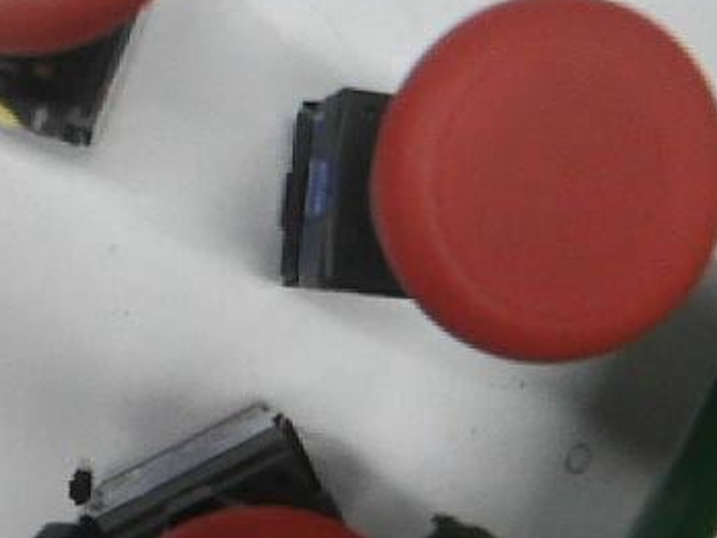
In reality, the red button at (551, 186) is 1.5 inches wide.
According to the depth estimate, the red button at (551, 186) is 4.1 inches from the camera.
